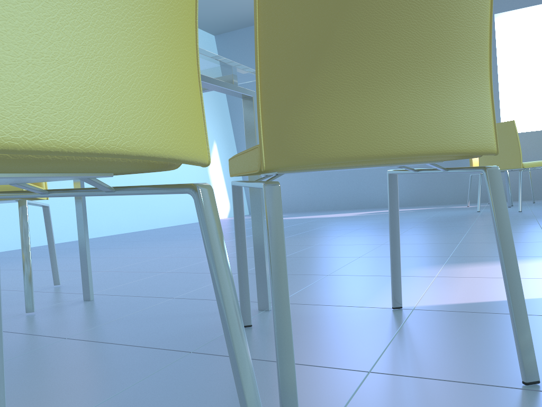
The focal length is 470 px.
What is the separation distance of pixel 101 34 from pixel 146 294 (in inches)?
50.3

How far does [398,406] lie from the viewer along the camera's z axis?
24.9 inches

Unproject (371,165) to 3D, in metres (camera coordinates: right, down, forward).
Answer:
(0.16, -0.06, 0.77)

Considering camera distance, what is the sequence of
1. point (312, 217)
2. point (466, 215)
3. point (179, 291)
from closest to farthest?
1. point (179, 291)
2. point (466, 215)
3. point (312, 217)

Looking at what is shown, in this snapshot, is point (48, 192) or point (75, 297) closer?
point (48, 192)

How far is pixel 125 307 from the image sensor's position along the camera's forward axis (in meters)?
1.35

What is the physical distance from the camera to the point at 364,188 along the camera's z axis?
5675 mm

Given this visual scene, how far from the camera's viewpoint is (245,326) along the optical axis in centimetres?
105

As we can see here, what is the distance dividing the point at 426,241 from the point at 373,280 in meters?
0.93

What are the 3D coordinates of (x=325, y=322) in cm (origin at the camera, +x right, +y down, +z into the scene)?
(12, 27, 105)

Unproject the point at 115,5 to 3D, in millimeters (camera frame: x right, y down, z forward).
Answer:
(-112, -142, 337)

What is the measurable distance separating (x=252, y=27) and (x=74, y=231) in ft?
12.1

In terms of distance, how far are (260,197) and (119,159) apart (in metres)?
0.80

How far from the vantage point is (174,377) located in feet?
2.61

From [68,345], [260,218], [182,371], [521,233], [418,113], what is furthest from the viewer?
[521,233]

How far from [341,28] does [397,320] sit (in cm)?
65

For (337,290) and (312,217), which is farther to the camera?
(312,217)

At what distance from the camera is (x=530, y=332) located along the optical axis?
67cm

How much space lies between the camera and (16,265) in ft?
8.42

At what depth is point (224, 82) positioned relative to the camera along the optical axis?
1.05 metres

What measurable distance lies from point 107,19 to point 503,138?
3859 mm

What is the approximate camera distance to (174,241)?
10.8ft

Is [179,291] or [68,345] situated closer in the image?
[68,345]
